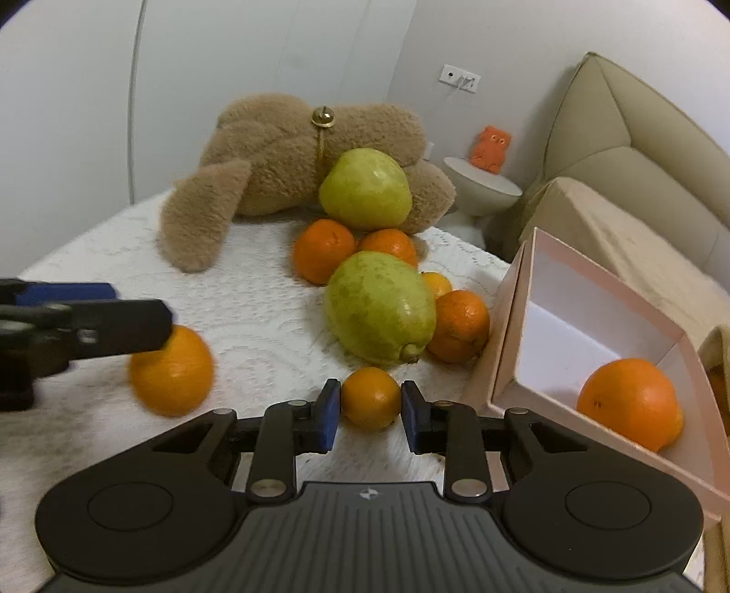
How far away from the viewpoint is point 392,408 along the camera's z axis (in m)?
0.132

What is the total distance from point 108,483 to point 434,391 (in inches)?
6.64

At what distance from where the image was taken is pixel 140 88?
1.131 ft

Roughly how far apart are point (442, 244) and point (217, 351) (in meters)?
0.231

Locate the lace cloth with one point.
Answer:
(256, 315)

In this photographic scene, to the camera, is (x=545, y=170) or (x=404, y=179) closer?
(x=404, y=179)

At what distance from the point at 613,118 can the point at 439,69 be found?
2.502ft

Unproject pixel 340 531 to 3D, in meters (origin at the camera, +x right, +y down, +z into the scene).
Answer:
(-0.005, 0.036, 0.046)

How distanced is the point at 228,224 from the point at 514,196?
1208 mm

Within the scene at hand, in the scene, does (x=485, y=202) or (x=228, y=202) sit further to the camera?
(x=485, y=202)

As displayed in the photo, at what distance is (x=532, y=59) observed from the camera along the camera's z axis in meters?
1.013

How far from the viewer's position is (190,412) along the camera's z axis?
0.444 feet

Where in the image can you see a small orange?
[371,398]

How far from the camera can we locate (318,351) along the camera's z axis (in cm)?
18.9

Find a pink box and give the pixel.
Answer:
[511,319]

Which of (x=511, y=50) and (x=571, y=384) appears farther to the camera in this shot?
(x=511, y=50)

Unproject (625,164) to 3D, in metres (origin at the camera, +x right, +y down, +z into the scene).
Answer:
(0.986, -0.549, 0.944)

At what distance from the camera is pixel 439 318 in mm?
195

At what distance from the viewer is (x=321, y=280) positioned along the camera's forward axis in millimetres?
226

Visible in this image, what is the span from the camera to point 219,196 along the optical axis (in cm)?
20.2
